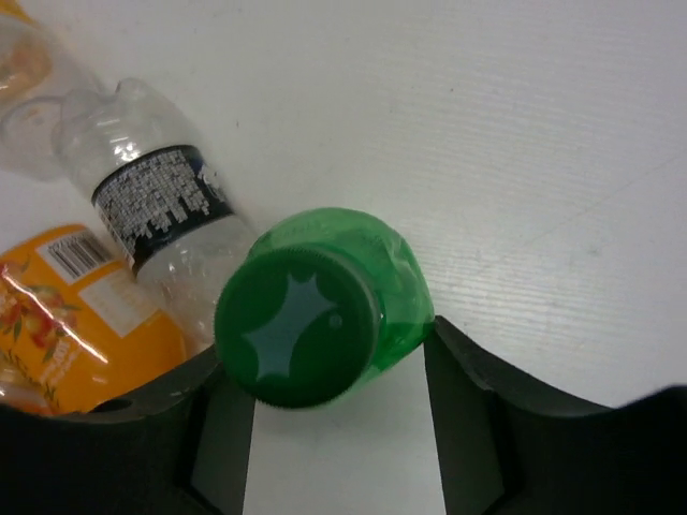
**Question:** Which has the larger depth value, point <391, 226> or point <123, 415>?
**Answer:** Point <391, 226>, I'd say.

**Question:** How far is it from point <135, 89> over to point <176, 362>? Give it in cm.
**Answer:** Approximately 13.7 cm.

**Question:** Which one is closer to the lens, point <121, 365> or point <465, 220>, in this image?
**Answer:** That would be point <121, 365>.

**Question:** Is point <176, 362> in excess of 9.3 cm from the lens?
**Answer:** yes

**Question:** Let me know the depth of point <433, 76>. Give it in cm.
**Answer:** About 23.4 cm from the camera.

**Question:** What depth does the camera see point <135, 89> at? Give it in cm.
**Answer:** It's 20.8 cm away.

